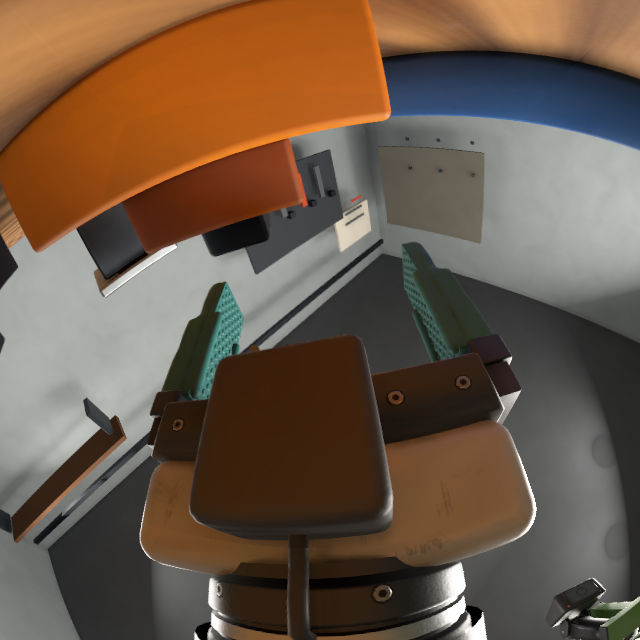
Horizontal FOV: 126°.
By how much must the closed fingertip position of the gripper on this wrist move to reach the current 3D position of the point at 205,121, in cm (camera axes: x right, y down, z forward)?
(-1.9, -1.5, -11.6)

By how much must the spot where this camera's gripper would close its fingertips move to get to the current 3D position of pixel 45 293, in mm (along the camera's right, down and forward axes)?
(-1857, -159, 1183)

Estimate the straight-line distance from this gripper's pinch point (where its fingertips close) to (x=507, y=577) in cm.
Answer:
228.2

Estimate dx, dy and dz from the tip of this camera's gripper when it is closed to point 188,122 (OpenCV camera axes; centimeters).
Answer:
(-2.2, -1.5, -11.7)

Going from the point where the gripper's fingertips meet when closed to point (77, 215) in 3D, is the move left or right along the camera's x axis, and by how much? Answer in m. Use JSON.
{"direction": "left", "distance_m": 0.051}

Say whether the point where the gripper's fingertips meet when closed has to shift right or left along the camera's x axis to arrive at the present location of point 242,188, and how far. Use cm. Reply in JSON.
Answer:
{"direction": "left", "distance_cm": 1.8}

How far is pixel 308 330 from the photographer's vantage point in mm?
3276

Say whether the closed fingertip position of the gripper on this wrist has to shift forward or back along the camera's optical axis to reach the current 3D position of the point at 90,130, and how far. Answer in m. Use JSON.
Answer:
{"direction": "back", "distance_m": 0.122}

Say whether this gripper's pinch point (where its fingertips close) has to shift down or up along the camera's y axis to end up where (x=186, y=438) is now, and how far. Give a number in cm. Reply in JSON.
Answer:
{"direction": "down", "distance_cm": 5.3}

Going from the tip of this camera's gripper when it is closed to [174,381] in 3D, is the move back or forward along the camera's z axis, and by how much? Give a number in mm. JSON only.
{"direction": "back", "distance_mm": 56}

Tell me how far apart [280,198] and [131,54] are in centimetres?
5.2

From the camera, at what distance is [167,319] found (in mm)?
2161

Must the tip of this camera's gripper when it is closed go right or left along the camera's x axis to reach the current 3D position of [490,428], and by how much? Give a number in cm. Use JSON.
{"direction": "right", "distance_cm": 4.0}

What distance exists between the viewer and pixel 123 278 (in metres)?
0.163

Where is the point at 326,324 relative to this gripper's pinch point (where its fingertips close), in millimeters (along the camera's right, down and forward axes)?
(75, 71, 3132)

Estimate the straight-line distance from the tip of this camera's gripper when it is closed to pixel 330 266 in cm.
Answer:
335.8

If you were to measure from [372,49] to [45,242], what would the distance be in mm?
82

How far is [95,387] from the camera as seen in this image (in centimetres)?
180.3

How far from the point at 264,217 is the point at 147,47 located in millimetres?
65

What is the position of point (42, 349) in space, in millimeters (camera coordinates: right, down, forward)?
(-1987, 211, 1400)
